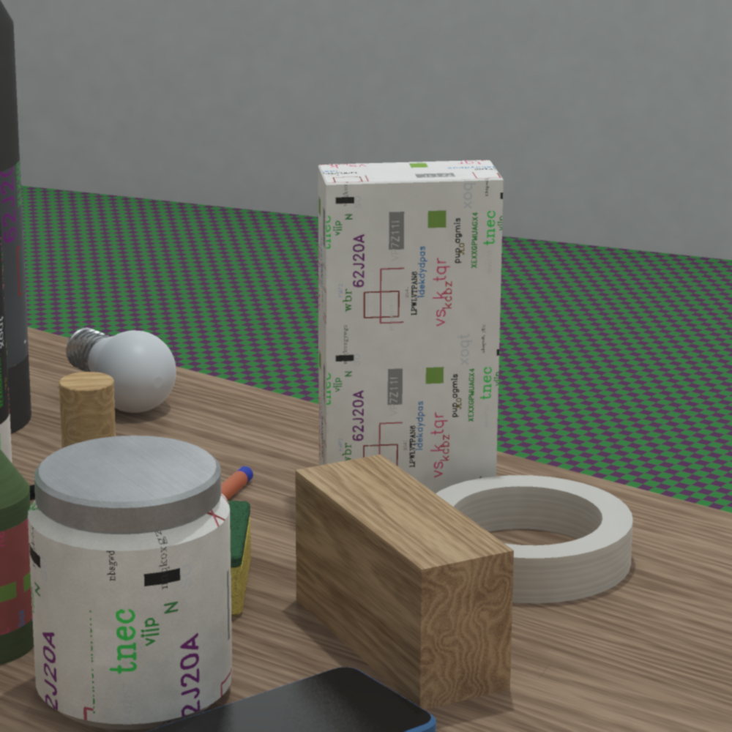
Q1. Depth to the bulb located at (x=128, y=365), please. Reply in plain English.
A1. Seen from the camera, the bulb located at (x=128, y=365) lies at a depth of 1.37 meters.

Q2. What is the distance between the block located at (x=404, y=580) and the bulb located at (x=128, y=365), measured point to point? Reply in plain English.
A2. The block located at (x=404, y=580) and the bulb located at (x=128, y=365) are 0.37 meters apart.

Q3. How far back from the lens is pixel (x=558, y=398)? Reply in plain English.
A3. The depth of pixel (x=558, y=398) is 3.32 meters.

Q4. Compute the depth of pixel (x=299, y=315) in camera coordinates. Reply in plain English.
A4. The distance between the lens and pixel (x=299, y=315) is 3.66 meters.

